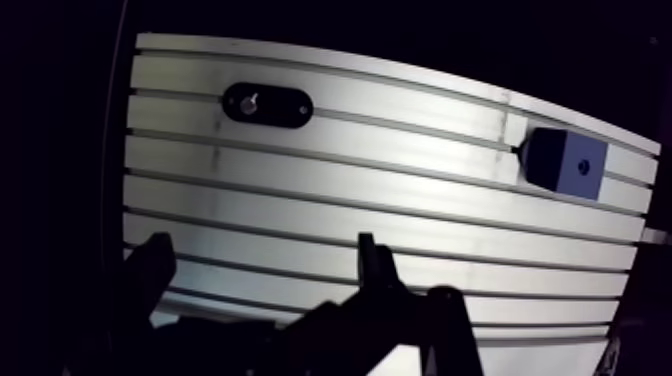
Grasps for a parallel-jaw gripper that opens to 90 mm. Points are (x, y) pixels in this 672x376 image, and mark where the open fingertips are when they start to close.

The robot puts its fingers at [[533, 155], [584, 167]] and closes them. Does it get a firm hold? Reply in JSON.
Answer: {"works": false, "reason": "finger_hits_object"}

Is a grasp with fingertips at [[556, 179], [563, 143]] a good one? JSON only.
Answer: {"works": false, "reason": "too_narrow"}

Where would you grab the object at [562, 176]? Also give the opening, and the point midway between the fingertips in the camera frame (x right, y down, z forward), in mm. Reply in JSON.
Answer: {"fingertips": [[557, 197], [570, 127]], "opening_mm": 90, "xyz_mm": [292, -45, 417]}

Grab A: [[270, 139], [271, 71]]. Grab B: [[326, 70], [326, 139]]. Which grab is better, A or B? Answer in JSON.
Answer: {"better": "A", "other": "misses"}

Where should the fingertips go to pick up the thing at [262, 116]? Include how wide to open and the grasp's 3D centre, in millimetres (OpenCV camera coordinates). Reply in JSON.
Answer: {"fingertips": [[263, 135], [272, 75]], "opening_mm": 70, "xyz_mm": [-73, -106, 425]}

